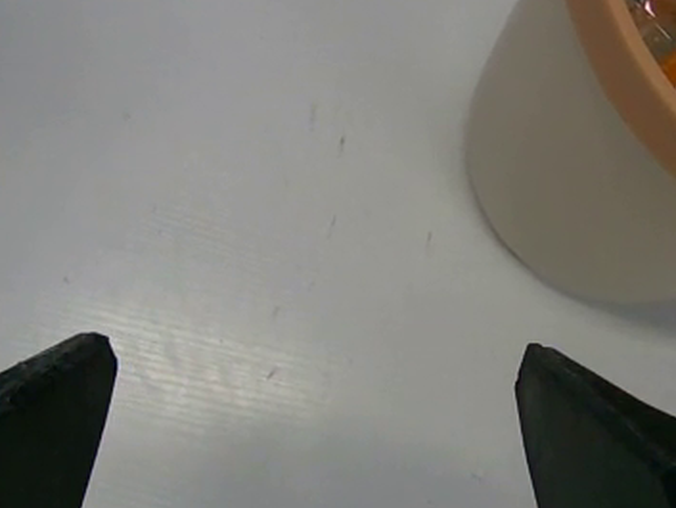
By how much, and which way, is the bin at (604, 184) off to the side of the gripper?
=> From here, 0.116 metres right.
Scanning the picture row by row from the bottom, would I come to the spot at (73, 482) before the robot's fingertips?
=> Yes.
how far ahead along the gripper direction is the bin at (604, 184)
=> 0.150 metres or so.
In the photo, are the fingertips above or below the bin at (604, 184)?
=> The fingertips appear below the bin at (604, 184) in the photo.
